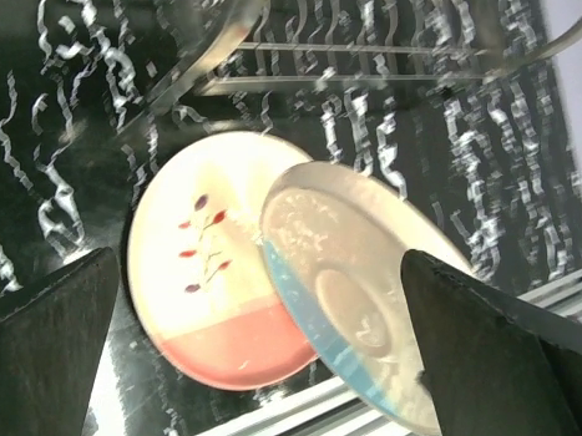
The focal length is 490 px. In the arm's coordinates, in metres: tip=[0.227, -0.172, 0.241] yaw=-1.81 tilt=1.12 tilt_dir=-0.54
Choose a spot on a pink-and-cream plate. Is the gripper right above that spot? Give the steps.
Pink-and-cream plate: pixel (206, 270)
Spot straight below the gripper: (94, 273)
Offset right in the picture ≈ 0.084 m
Offset up in the picture ≈ 0.004 m
Picture right, in the arm's axes = (cos(yaw), sin(yaw)) = (cos(-1.81), sin(-1.81)) = (-0.237, -0.972)
Picture up, in the arm's axes = (-sin(yaw), cos(yaw)) = (0.972, -0.237)
Move = offset right * picture right + offset up * picture up = 0.084 * (-0.237, -0.972) + 0.004 * (0.972, -0.237) = (-0.016, -0.083) m
New position = tip + move = (0.227, -0.172) + (-0.016, -0.083) = (0.211, -0.255) m
Distance to move = sqrt((-0.016)^2 + (-0.083)^2) = 0.085 m
Lined up (within 0.02 m)? 0.085 >= 0.02, so no
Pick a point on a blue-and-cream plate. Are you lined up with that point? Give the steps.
Blue-and-cream plate: pixel (349, 284)
Spot straight below the gripper: (94, 273)
Offset right in the picture ≈ 0.118 m
Offset up in the picture ≈ -0.005 m
Picture right, in the arm's axes = (cos(yaw), sin(yaw)) = (cos(-1.81), sin(-1.81)) = (-0.237, -0.972)
Picture up, in the arm's axes = (-sin(yaw), cos(yaw)) = (0.972, -0.237)
Move = offset right * picture right + offset up * picture up = 0.118 * (-0.237, -0.972) + (-0.005) * (0.972, -0.237) = (-0.033, -0.114) m
New position = tip + move = (0.227, -0.172) + (-0.033, -0.114) = (0.194, -0.286) m
Distance to move = sqrt((-0.033)^2 + (-0.114)^2) = 0.119 m
Lined up (within 0.02 m)? 0.119 >= 0.02, so no
